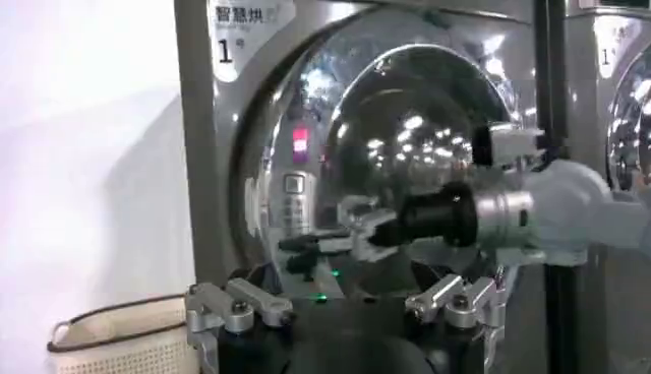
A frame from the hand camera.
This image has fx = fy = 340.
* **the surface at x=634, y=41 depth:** 0.719m
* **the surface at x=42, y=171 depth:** 1.024m
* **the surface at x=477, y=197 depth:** 0.336m
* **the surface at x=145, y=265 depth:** 1.102m
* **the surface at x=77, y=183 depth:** 1.055m
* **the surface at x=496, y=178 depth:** 0.347m
